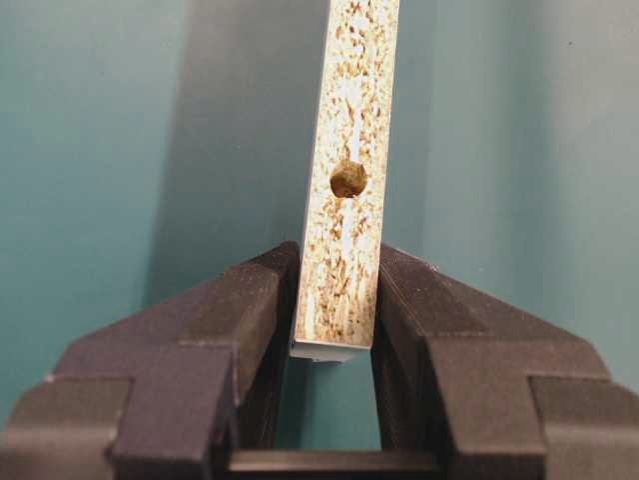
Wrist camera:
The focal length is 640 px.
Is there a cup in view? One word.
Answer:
No
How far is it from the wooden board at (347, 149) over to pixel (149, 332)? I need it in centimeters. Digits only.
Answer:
5.8
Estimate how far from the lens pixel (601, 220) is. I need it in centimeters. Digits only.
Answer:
18.4
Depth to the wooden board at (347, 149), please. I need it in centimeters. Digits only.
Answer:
12.9
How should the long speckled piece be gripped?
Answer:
Across its narrow width, by its sides.
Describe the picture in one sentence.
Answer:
A dark gripper's two jaws are around the end of a long, narrow piece of what looks like chipboard with a round hole in it, against a blue-green background.
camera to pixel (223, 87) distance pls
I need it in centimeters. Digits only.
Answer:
18.5
